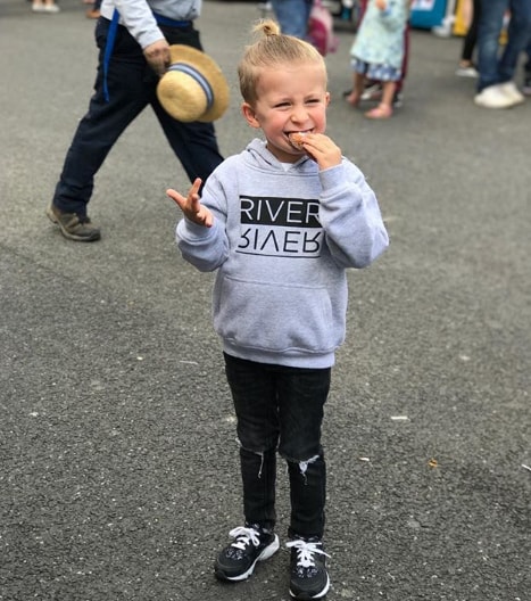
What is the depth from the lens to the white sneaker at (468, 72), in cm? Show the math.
Opposite edges: (455, 72), (477, 72)
Actual span across the line of sight: about 24.7 cm
Span in pixels = 477 - 455 = 22 px
Focal length: about 900 px
Depth = focal length * actual span / span in pixels = 900 * 24.7 / 22 = 1010.5 cm
